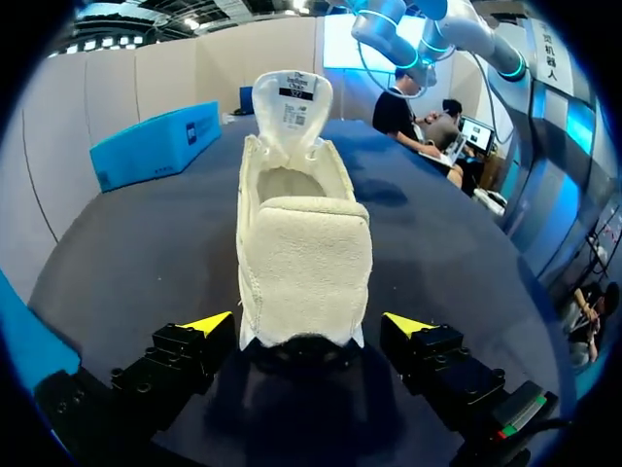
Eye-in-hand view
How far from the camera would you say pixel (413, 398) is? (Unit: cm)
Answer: 10.4 cm
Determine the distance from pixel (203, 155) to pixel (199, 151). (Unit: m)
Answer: 0.028 m
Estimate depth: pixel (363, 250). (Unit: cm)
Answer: 6.5 cm
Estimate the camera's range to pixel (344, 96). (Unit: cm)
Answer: 169.6 cm
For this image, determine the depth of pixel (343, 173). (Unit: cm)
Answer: 13.3 cm
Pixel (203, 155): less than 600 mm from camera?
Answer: yes
